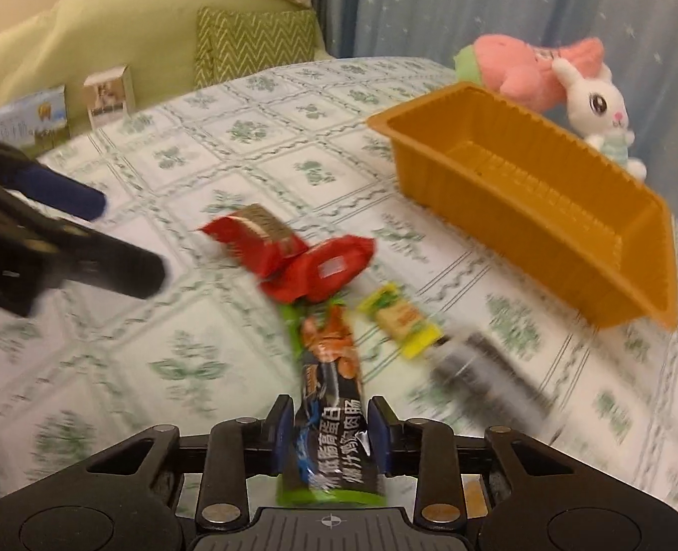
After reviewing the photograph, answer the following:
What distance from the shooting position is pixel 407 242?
0.274 metres

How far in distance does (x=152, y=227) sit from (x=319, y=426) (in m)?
0.203

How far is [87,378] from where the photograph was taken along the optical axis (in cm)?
16.6

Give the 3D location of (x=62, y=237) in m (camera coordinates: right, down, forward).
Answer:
(-0.084, -0.014, 0.092)

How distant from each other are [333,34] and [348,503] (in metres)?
1.506

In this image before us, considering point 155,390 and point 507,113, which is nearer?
point 155,390

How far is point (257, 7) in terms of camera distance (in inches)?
40.76

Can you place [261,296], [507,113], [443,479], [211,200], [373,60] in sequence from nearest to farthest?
[443,479]
[261,296]
[211,200]
[507,113]
[373,60]

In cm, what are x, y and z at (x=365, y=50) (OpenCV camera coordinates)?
(9.9, -83.1, 120.5)

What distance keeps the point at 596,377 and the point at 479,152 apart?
0.276 metres

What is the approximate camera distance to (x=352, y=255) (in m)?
0.209

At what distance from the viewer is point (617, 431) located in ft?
0.608

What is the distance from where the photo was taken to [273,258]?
0.683ft

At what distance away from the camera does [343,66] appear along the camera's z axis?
549 millimetres

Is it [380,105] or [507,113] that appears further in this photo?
[380,105]

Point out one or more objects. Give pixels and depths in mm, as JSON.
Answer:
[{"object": "small yellow packet", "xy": [404, 322], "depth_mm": 209}, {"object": "orange plastic tray", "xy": [522, 219], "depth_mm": 234}, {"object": "dark packet", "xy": [487, 370], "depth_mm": 183}]

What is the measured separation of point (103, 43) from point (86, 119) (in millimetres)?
262

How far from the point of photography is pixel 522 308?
246 mm
